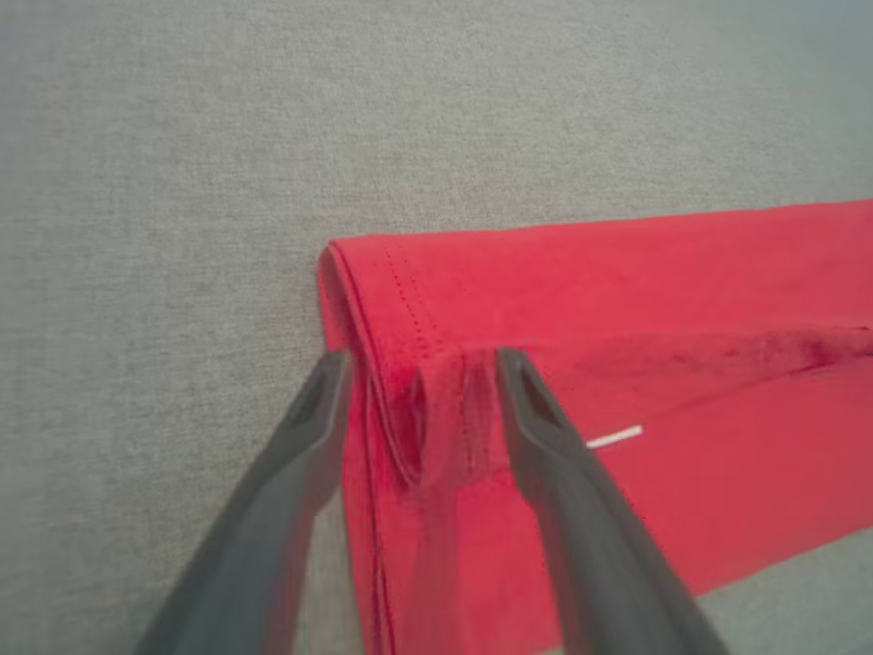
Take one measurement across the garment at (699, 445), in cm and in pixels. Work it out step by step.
True size ≈ 13.9 cm
Edges: (674, 217), (716, 586)
Size in the image = √((716 - 674)² + (586 - 217)²) = 371 px
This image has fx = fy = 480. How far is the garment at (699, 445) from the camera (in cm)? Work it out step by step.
Distance from the camera = focal length × true size / size in the image = 480 × 13.9 / 371 = 18.0 cm
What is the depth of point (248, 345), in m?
0.14
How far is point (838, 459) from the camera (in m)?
0.18
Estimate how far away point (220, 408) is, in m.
0.13
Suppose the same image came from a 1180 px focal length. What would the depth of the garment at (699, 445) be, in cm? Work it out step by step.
Distance from the camera = focal length × true size / size in the image = 1180 × 13.9 / 371 = 44.2 cm
